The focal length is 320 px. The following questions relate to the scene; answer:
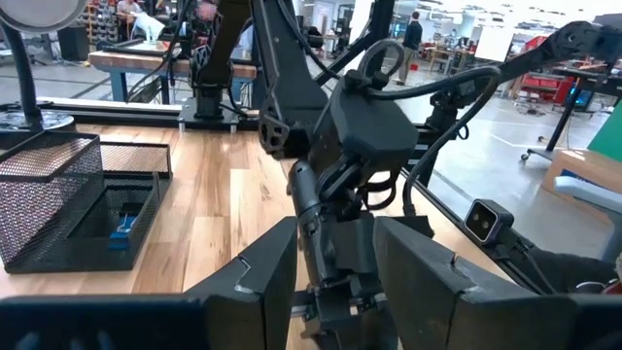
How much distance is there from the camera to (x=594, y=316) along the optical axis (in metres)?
0.036

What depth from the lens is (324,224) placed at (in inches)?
9.54

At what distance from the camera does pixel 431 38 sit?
4.538 m

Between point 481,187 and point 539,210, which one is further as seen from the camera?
point 481,187

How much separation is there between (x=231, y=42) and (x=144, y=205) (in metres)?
0.413

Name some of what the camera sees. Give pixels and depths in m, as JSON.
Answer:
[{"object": "small blue block", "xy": [122, 228], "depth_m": 0.352}]

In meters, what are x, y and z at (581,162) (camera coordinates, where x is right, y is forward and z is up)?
(2.316, 2.682, 0.127)

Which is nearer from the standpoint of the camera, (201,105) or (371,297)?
(371,297)

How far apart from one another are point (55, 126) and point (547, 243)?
261.3 cm

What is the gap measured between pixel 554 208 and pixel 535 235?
64.0cm

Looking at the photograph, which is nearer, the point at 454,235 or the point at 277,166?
the point at 454,235

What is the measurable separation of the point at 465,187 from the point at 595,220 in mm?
987

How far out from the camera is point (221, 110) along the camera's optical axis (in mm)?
723

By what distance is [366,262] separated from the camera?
0.209 meters

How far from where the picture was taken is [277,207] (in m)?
0.453

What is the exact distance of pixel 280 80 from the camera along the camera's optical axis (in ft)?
0.996

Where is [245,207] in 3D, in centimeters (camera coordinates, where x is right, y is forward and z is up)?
(-9.5, 44.3, -4.2)

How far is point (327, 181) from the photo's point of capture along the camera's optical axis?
0.808 feet
